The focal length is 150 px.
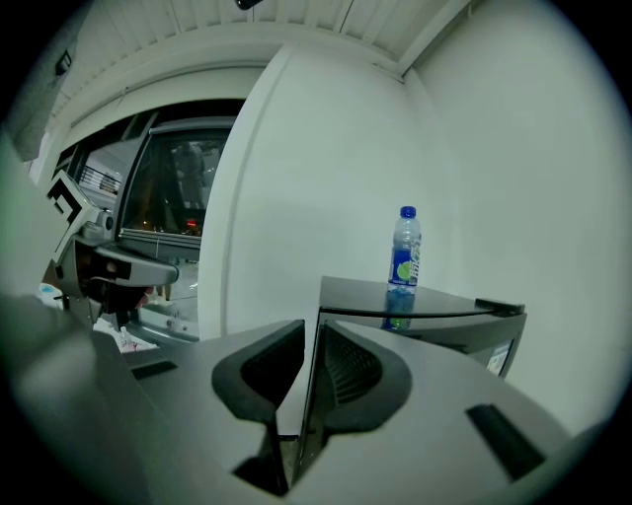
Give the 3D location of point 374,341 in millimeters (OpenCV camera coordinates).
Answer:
(30, 49, 68)

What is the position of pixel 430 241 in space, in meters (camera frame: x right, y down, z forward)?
(0.570, -0.038, 0.658)

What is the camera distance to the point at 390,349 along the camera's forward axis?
0.193 ft

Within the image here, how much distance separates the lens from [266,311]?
1.645ft

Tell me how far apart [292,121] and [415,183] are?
2.212 feet

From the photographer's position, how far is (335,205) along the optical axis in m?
0.57

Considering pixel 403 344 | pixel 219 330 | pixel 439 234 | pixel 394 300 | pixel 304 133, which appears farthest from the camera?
pixel 439 234

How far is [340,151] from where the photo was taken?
1.939 ft

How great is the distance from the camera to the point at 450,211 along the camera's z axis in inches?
22.52

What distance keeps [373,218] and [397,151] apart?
43.5cm

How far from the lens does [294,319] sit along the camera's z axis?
515 mm

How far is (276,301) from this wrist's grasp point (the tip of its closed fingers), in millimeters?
449

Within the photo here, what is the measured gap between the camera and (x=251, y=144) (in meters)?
0.52

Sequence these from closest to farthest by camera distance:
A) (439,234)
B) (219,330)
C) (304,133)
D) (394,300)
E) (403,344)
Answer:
(403,344), (394,300), (219,330), (304,133), (439,234)

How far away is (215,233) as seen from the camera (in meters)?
0.47

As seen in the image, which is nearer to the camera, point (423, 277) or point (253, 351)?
point (253, 351)

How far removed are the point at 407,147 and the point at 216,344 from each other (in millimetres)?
1037

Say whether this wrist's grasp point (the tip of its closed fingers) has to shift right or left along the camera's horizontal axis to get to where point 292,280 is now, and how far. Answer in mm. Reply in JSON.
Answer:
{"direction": "left", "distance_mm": 82}

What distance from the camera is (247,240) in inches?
19.87

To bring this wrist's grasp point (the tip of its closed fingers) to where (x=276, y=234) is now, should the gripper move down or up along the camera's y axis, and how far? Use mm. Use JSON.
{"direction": "up", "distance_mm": 105}

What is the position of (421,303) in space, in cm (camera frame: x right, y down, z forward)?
(17.4, 9.2, 21.5)

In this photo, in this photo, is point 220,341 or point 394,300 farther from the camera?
point 394,300

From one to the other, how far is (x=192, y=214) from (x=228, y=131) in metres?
0.58

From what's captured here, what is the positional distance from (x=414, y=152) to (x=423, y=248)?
0.55m

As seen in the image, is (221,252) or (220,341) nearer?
(220,341)

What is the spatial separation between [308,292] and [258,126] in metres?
0.74

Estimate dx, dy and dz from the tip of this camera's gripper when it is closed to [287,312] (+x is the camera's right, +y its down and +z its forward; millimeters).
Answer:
(-101, 178, 408)
